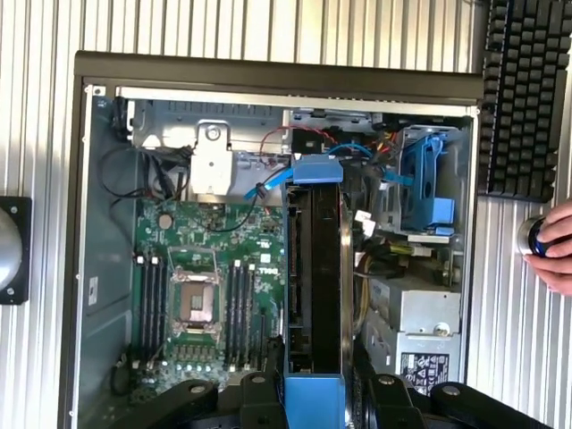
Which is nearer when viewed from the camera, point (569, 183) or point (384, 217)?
point (384, 217)

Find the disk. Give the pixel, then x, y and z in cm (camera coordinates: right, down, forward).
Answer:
(315,260), at (1.1, 1.6, 13.2)

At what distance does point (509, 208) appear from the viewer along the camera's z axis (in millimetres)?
535

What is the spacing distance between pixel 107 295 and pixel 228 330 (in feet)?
0.558

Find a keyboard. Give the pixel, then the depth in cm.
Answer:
(527, 97), 50.0 cm

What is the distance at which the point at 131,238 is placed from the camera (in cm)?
49.0

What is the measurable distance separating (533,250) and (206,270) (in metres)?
0.479

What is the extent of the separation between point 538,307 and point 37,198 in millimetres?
779

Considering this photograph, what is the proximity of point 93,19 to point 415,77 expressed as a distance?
47.7 cm

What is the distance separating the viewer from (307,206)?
0.137 meters

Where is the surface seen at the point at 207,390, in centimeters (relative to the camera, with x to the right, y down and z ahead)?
(-2.1, 4.7, 9.7)

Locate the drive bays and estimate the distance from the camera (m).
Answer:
[428, 182], 0.411 m

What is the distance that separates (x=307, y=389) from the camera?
0.400 feet

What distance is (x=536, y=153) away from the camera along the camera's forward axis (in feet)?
1.646

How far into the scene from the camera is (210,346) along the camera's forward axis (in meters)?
0.506

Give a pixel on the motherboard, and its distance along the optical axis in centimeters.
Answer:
(197, 285), 50.4 centimeters

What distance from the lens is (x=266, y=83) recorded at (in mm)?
357

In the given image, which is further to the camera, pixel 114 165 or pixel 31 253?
pixel 31 253

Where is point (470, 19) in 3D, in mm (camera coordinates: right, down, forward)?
(283, -305, 532)

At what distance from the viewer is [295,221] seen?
137mm

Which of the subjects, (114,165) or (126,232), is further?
(126,232)
